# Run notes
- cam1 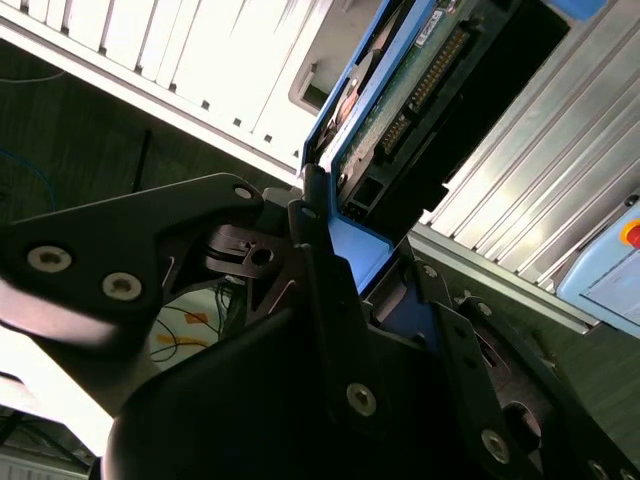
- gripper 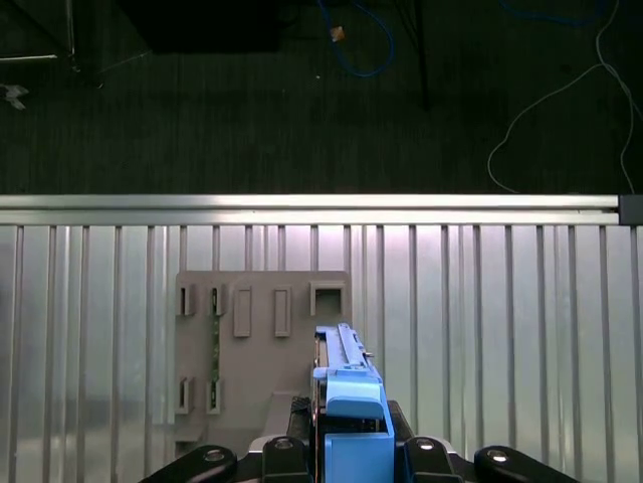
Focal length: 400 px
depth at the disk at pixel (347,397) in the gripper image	11.6 cm
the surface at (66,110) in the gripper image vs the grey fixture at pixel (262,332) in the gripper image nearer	The grey fixture at pixel (262,332) in the gripper image
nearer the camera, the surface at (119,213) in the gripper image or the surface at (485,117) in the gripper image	The surface at (119,213) in the gripper image
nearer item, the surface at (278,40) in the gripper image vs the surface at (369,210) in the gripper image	The surface at (369,210) in the gripper image
